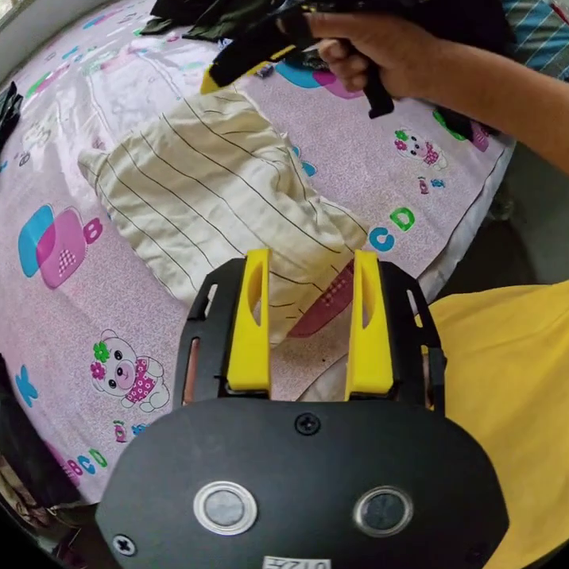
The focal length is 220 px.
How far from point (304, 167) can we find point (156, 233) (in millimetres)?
233

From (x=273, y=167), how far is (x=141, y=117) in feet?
1.063

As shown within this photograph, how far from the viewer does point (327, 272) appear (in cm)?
22.8

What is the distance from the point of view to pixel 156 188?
221mm

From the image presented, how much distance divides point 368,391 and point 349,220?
0.212m

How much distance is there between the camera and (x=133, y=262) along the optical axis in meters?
0.265

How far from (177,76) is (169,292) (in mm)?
441

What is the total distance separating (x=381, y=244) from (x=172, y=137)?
0.309 m

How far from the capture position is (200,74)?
0.306 m

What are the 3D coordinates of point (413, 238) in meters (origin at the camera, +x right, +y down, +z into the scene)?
(0.203, -0.068, 0.310)

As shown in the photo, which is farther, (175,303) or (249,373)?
(175,303)

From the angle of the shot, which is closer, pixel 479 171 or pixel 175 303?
pixel 175 303

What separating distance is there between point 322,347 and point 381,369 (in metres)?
0.222

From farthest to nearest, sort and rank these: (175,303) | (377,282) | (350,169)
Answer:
(350,169), (175,303), (377,282)

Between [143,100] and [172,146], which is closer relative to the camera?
[172,146]

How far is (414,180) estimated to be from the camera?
333 millimetres

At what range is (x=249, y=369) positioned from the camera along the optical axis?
70mm

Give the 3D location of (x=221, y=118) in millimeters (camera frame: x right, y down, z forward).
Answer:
(-70, -171, 189)

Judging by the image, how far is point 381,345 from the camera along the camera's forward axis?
7.4 centimetres

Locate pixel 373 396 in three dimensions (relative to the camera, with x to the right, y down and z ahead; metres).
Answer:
(0.028, 0.037, 0.065)

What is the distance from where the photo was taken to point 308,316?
282mm

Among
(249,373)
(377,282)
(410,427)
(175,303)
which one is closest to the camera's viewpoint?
(410,427)

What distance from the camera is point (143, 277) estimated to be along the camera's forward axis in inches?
10.36
